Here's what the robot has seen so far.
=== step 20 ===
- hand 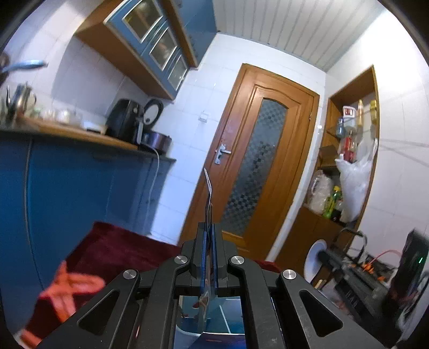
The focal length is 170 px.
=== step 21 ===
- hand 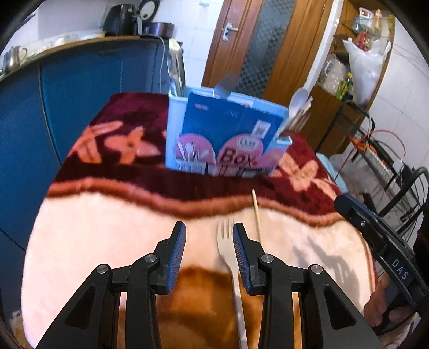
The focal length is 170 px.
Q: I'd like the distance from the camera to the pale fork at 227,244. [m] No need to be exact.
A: 0.2 m
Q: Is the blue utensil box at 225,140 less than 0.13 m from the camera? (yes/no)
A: no
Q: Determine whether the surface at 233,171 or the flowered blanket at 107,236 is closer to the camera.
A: the flowered blanket at 107,236
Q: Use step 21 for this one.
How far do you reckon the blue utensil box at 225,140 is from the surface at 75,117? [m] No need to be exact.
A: 0.7 m
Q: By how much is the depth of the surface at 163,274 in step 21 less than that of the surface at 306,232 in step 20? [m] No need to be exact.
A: 0.9 m
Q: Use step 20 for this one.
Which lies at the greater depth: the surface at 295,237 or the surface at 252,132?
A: the surface at 252,132
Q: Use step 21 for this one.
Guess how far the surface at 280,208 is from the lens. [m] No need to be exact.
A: 0.2 m
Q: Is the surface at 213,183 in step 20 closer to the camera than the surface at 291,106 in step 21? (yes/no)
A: no
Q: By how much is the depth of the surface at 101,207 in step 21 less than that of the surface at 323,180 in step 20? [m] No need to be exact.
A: 0.9 m
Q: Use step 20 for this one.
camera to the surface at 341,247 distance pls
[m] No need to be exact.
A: 0.5 m
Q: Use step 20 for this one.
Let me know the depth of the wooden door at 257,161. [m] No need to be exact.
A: 1.4 m
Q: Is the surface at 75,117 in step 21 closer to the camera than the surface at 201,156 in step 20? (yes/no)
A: yes
